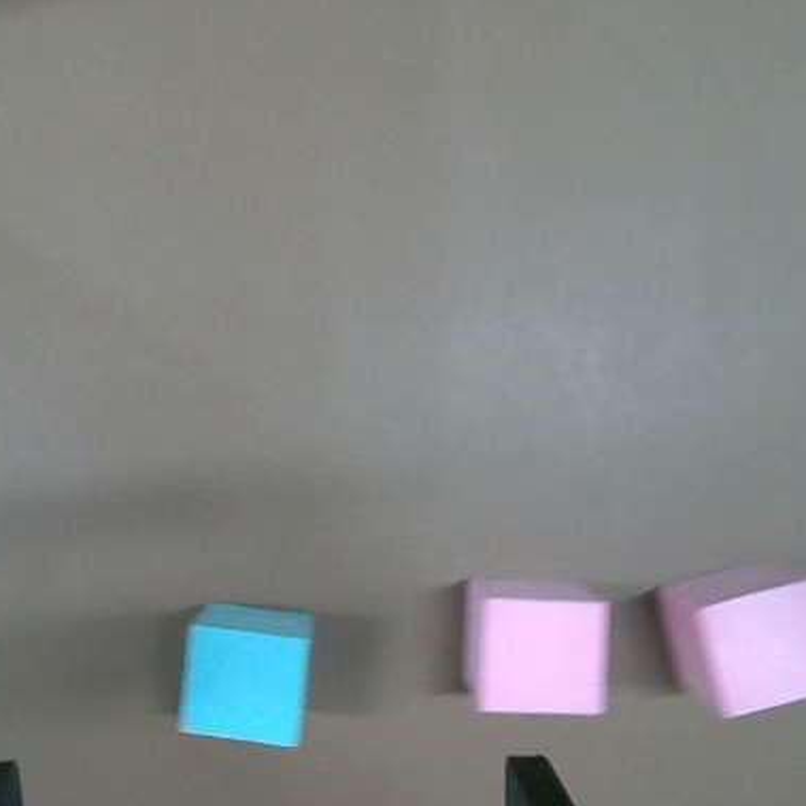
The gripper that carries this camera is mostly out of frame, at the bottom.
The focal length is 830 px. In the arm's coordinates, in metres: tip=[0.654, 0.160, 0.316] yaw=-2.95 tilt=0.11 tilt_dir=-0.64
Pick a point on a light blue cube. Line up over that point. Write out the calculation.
Light blue cube: pixel (247, 677)
Where the gripper would land: (335, 552)
Error right in the image: about -0.043 m
Error up in the image: about -0.056 m
Image right, in the arm's axes = (cos(yaw), sin(yaw)) = (cos(-2.95), sin(-2.95)) = (-0.982, -0.190)
Image up, in the arm's axes = (-sin(yaw), cos(yaw)) = (0.190, -0.982)
Move = error right * image right + error up * image up = -0.043 * (-0.982, -0.190) + (-0.056) * (0.190, -0.982) = (0.032, 0.063) m
New position = tip + move = (0.654, 0.160) + (0.032, 0.063) = (0.686, 0.223) m
Length of the move = sqrt(0.032^2 + 0.063^2) = 0.071 m
Lined up before moving (within 0.02 m)? 0.071 >= 0.02, so no
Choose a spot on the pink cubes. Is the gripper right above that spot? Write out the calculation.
Pink cubes: pixel (536, 645)
Where the gripper would land: (335, 552)
Error right in the image: about 0.105 m
Error up in the image: about -0.040 m
Image right, in the arm's axes = (cos(yaw), sin(yaw)) = (cos(-2.95), sin(-2.95)) = (-0.982, -0.190)
Image up, in the arm's axes = (-sin(yaw), cos(yaw)) = (0.190, -0.982)
Move = error right * image right + error up * image up = 0.105 * (-0.982, -0.190) + (-0.040) * (0.190, -0.982) = (-0.111, 0.019) m
New position = tip + move = (0.654, 0.160) + (-0.111, 0.019) = (0.543, 0.179) m
Length of the move = sqrt((-0.111)^2 + 0.019^2) = 0.113 m
Lined up (within 0.02 m)? 0.113 >= 0.02, so no
